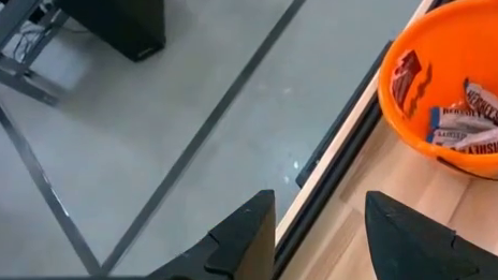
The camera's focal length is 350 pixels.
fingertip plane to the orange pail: 29.0 cm
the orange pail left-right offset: 21.2 cm to the right
